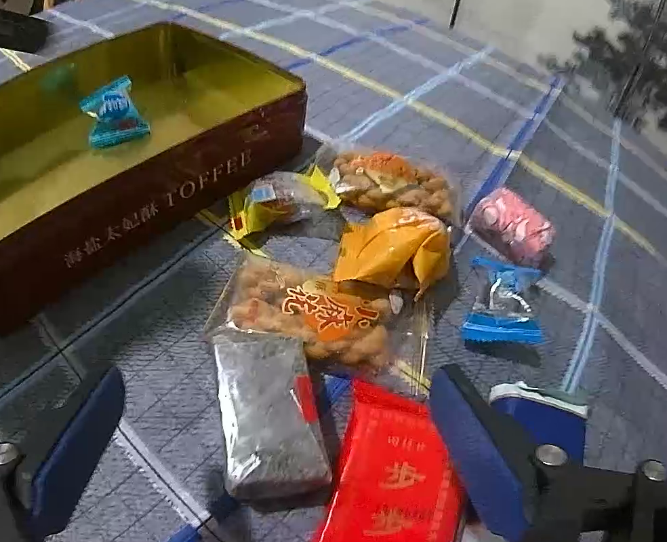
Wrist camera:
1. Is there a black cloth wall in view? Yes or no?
No.
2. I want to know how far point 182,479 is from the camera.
Approx. 5.6 in.
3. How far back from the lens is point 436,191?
Approx. 9.8 in.
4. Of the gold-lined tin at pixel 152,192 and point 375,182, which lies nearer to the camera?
The gold-lined tin at pixel 152,192.
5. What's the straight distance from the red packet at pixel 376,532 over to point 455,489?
Approx. 1.4 in.
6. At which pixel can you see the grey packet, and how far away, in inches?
271,427, 5.5 in
